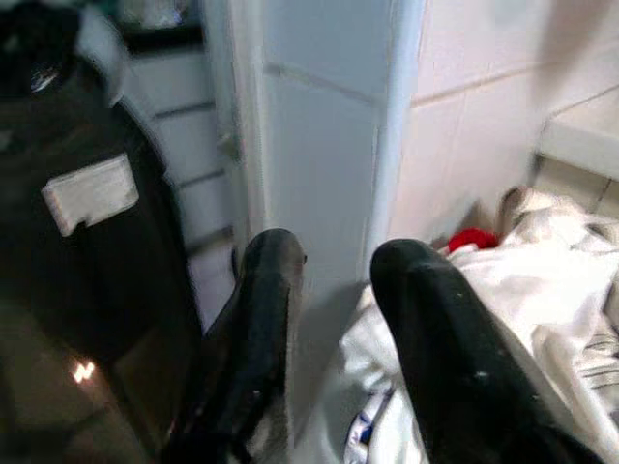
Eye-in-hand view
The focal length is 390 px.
How far away does the point at (x=496, y=55) sit from the point where this was shot? I need it in centimetres. Format: JSON
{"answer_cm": 23.7}
How far away does the point at (x=151, y=246) sit from the point where this was shot? I need it in centimetres. Format: JSON
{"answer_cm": 40.0}
The point at (x=441, y=306) is how far from the camera? I need it in centimetres. Format: JSON
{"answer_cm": 6.8}
Who's closer to the camera, the point at (x=438, y=247) or the point at (x=365, y=306)? Format: JSON
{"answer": "point at (x=365, y=306)"}
